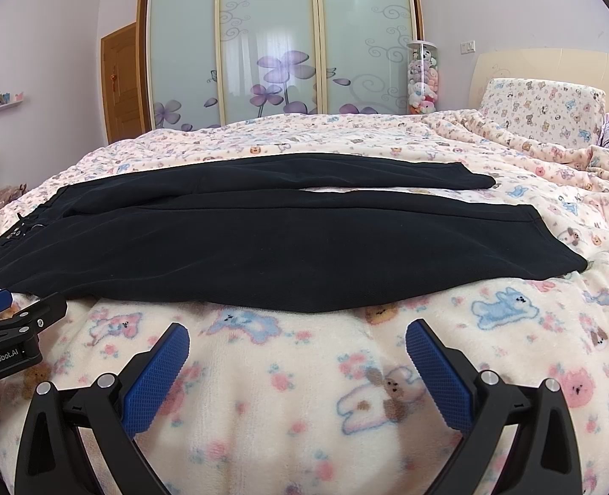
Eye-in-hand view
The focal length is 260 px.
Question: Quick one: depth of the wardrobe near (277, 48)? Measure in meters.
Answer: 1.699 m

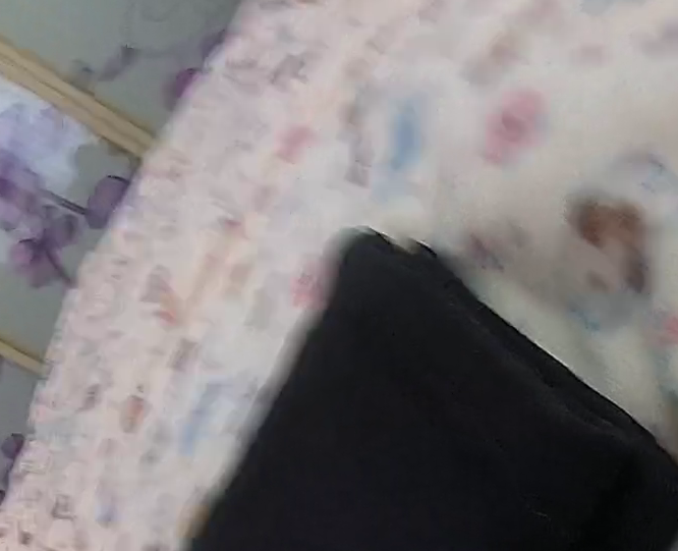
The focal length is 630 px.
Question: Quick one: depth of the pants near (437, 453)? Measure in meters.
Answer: 0.144 m

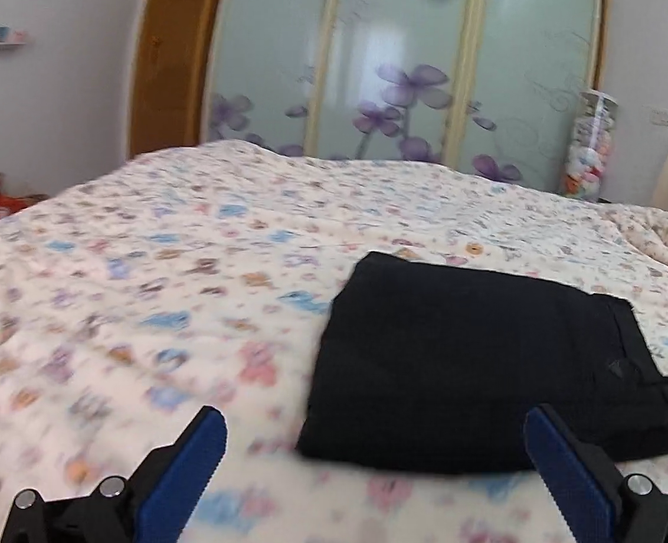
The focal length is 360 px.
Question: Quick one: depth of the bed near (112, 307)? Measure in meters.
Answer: 0.313 m

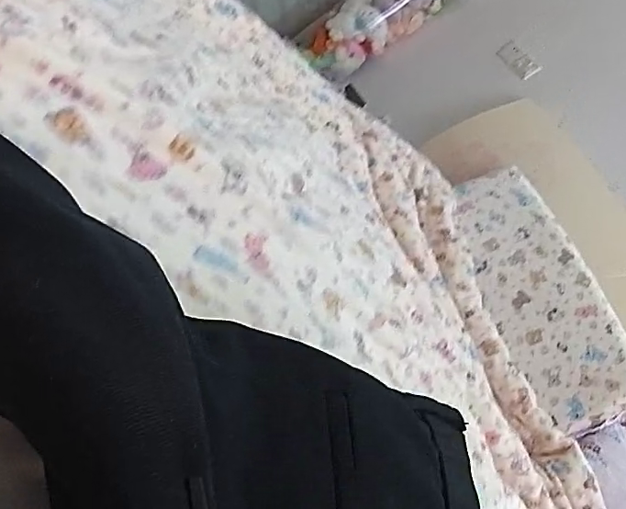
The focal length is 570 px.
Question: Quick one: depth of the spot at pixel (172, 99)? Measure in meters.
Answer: 0.524 m

